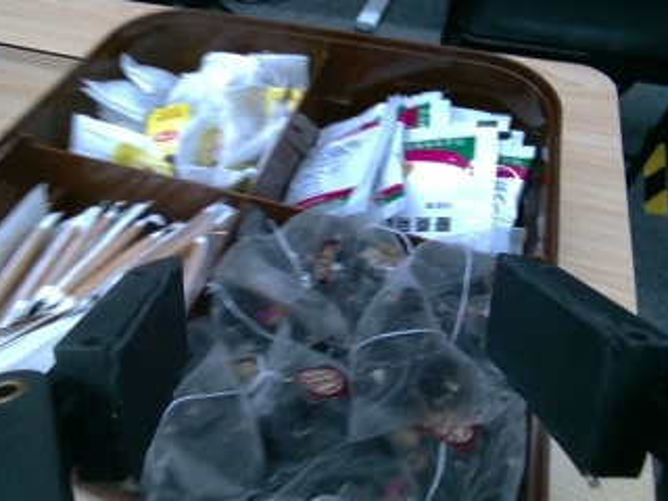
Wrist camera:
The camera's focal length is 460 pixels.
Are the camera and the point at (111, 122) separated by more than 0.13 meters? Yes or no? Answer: Yes.
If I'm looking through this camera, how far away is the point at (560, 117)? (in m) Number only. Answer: 0.225
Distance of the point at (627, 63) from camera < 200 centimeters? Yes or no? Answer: Yes.
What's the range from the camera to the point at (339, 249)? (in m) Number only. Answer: 0.187
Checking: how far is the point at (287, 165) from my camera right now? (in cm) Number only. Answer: 24.9
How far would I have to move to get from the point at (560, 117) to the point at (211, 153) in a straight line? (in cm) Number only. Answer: 17.1
